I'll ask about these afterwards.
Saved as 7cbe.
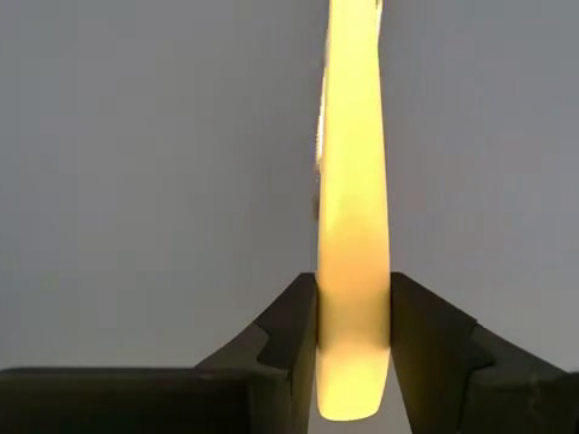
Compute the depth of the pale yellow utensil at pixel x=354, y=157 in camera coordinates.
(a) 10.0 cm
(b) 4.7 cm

a

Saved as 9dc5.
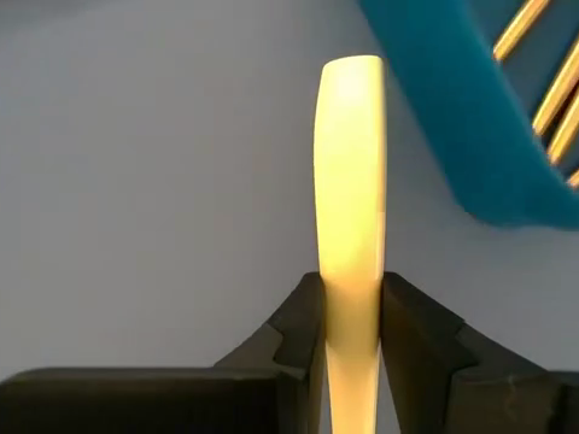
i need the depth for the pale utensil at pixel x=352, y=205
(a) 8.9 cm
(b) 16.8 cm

a

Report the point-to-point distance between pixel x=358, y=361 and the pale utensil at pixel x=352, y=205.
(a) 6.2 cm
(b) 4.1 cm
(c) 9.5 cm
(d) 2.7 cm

b

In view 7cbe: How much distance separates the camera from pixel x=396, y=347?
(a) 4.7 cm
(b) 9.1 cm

b

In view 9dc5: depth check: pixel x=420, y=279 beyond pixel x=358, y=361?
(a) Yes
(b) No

a

